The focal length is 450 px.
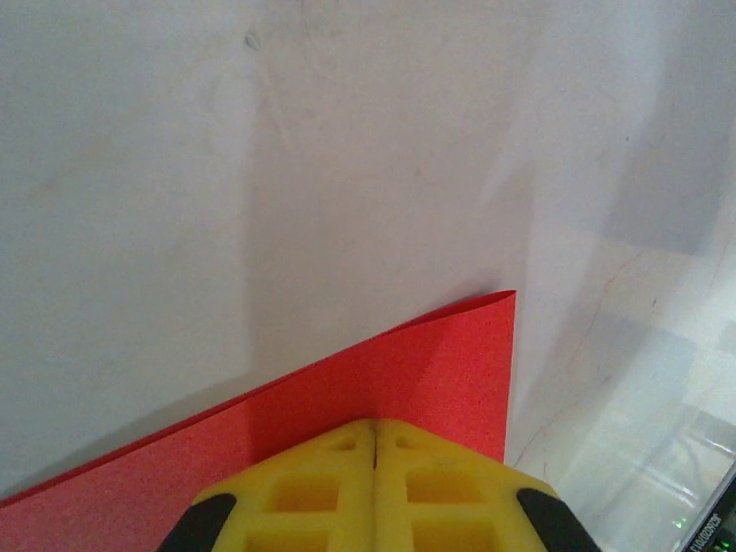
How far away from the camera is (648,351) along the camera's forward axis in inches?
7.01

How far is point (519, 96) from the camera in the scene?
0.09 m

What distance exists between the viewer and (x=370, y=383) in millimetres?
88

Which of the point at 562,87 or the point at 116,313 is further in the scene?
the point at 562,87

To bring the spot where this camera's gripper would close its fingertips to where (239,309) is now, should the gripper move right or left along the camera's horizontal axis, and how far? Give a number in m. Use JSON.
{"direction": "left", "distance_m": 0.021}

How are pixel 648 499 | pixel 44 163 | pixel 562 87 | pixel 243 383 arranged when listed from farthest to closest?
1. pixel 648 499
2. pixel 562 87
3. pixel 243 383
4. pixel 44 163

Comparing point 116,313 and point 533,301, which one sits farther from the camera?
point 533,301

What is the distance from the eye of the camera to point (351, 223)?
76 mm

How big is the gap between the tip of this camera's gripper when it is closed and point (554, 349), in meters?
0.07

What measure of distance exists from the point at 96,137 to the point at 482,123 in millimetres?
66

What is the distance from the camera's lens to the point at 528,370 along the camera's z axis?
125 millimetres

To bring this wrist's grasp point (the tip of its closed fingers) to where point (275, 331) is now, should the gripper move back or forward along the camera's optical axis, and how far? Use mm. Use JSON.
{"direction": "back", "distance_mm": 21}

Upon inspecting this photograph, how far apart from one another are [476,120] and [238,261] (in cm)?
5.3

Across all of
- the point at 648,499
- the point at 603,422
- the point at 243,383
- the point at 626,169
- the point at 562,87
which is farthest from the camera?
the point at 648,499

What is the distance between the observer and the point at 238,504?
0.203 feet

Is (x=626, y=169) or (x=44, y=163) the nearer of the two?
(x=44, y=163)

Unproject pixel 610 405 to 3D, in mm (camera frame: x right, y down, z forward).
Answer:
(91, 49, 170)

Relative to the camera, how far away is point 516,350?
118 millimetres

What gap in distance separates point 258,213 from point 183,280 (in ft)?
0.05

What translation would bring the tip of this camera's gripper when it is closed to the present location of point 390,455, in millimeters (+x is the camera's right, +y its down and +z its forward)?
(2, -5, -19)

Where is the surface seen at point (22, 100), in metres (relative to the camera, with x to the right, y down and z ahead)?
(-0.036, -0.018, 0.047)

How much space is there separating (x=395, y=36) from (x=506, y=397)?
0.09m

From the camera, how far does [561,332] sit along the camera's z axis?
130 mm

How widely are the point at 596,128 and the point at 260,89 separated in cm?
8.8

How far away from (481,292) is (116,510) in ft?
0.26

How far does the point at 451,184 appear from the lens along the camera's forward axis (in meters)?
0.09

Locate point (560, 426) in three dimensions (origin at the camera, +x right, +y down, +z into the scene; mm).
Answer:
(63, 50, 148)
